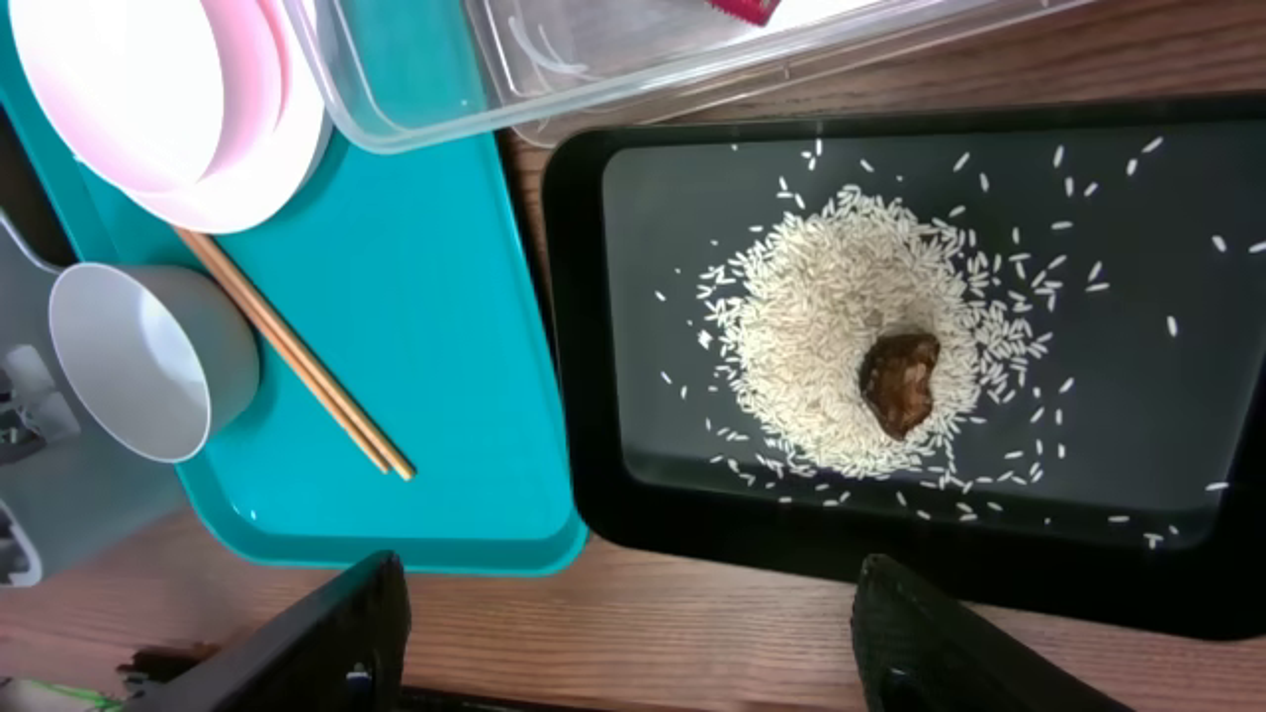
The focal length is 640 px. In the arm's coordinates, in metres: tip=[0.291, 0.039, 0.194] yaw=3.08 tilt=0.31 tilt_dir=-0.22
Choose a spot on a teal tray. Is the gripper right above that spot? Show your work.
Teal tray: pixel (384, 260)
Going straight down, the gripper lands at: (772, 268)
Error right in the picture ≈ -0.201 m
Error up in the picture ≈ -0.012 m
Picture right, in the arm's axes = (cos(yaw), sin(yaw)) = (cos(3.08), sin(3.08)) = (-0.998, 0.062)
Picture up, in the arm's axes = (-sin(yaw), cos(yaw)) = (-0.062, -0.998)
Move = error right × picture right + error up × picture up = -0.201 × (-0.998, 0.062) + (-0.012) × (-0.062, -0.998) = (0.201, 0.000) m
Goal = tip + move = (0.291, 0.039) + (0.201, 0.000) = (0.492, 0.039) m
Length of the move = √(0.201² + 0.000²) = 0.201 m
Lined up (within 0.02 m)? 0.201 ≥ 0.02, so no
